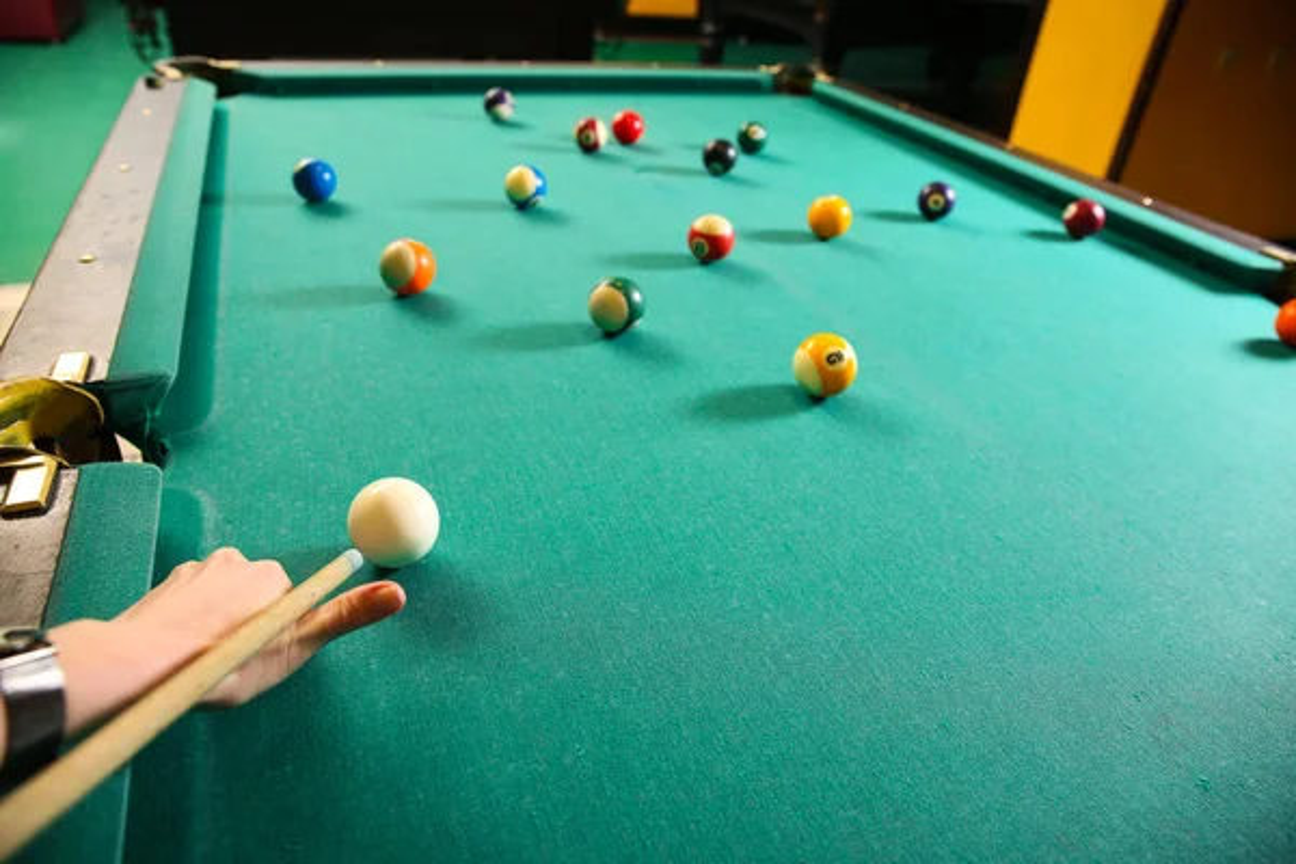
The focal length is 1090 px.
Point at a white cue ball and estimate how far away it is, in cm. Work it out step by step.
Pixel: (394, 521)
Endpoints: (346, 517), (439, 528)
Span in the image = sqrt((439 - 346)^2 + (528 - 517)^2) = 94 px
True span ≈ 5.7 cm
Distance from the camera = focal length * true span / span in the image = 1090 * 5.7 / 94 = 66.1 cm
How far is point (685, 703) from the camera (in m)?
0.600
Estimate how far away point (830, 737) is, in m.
0.585
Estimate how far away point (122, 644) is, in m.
0.517
